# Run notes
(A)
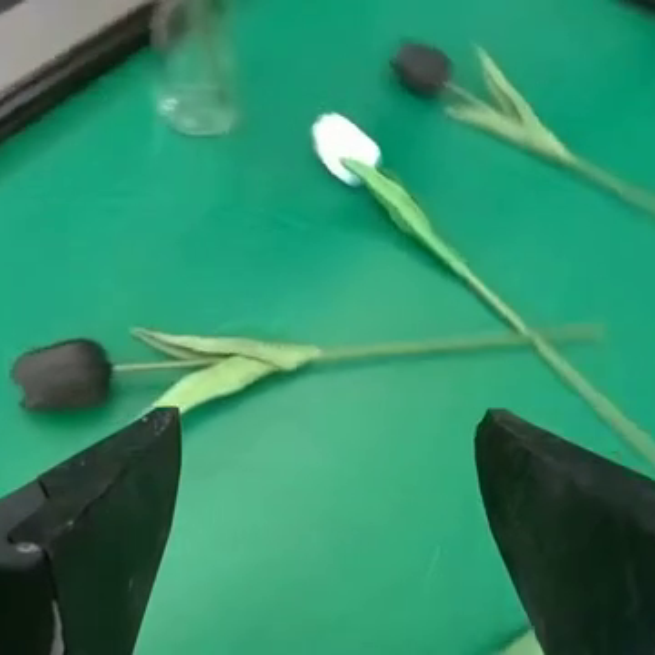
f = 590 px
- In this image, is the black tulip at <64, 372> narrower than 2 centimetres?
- no
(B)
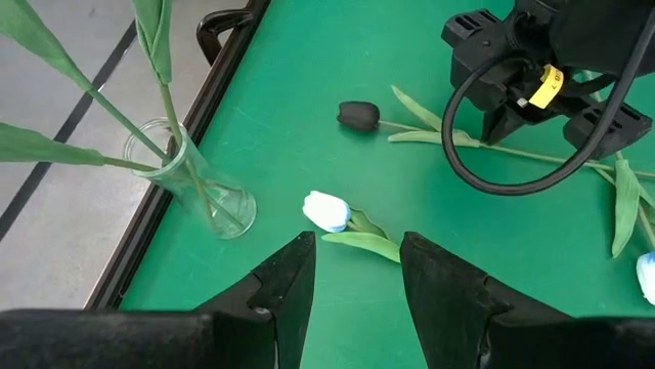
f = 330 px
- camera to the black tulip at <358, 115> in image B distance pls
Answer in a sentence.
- The estimated depth of the black tulip at <358, 115> in image B from the camera is 37.5 centimetres.
